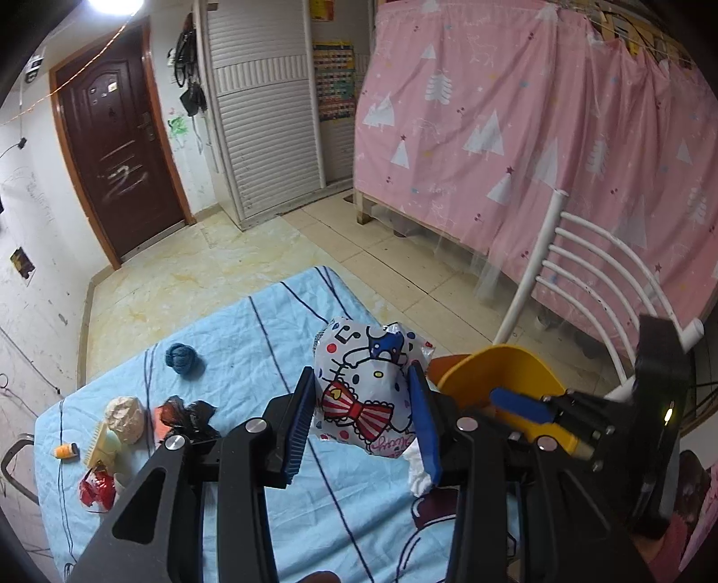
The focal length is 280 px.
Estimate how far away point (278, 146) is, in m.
1.634
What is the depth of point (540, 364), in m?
0.363
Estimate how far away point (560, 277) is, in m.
0.900
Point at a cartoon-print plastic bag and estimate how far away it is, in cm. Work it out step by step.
Position in the image: (362, 363)
Endpoints: (352, 444), (378, 325)
Apparent span = √((378 - 352)² + (444 - 325)²) = 122 px
True span ≈ 5.5 cm
Distance = focal length · true span / apparent span = 280 · 5.5 / 122 = 12.6 cm
